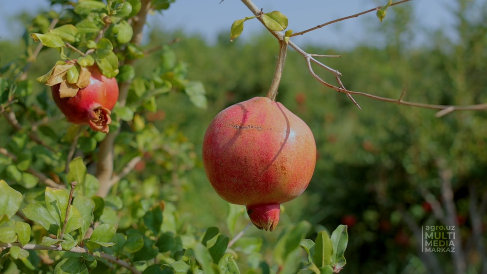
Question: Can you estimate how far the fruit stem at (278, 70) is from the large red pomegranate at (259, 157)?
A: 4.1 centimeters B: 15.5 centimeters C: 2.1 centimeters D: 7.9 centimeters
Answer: D: 7.9 centimeters

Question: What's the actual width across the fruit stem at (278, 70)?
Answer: 0.6 centimeters

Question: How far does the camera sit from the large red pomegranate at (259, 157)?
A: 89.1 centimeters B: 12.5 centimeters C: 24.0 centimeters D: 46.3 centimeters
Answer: D: 46.3 centimeters

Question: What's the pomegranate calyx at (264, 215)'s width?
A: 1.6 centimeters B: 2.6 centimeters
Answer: B: 2.6 centimeters

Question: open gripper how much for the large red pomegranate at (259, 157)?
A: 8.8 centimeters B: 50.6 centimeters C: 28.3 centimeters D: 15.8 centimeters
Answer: A: 8.8 centimeters

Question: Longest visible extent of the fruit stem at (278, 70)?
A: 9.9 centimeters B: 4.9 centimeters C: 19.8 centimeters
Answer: B: 4.9 centimeters

